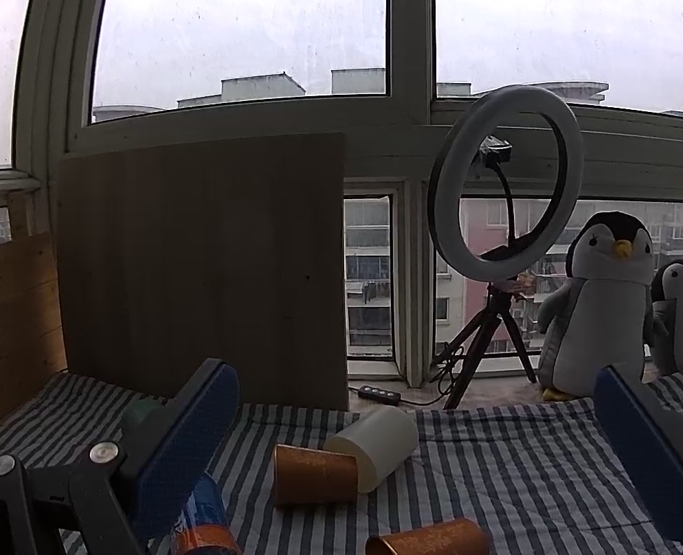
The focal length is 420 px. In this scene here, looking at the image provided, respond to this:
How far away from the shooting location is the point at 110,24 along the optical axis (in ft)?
2.096

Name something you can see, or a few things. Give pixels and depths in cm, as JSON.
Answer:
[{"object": "cream cup", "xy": [374, 445], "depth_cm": 42.4}]

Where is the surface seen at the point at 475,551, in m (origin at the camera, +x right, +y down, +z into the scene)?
(0.097, 0.230, 0.283)

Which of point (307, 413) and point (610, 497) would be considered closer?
point (610, 497)

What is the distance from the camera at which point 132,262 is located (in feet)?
2.109

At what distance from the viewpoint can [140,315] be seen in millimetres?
649

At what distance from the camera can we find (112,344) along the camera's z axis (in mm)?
664

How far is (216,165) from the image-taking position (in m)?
0.605

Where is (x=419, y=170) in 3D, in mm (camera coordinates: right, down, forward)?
(113, -158, 600)

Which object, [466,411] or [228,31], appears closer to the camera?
[466,411]

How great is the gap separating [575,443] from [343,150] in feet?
1.669

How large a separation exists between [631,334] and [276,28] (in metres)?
0.753

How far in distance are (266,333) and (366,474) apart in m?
0.275

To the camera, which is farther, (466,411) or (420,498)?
(466,411)

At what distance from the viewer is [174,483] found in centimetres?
8.0

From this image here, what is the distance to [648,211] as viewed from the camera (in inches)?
23.97

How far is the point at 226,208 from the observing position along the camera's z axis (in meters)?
0.610

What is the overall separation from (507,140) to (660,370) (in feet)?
1.575
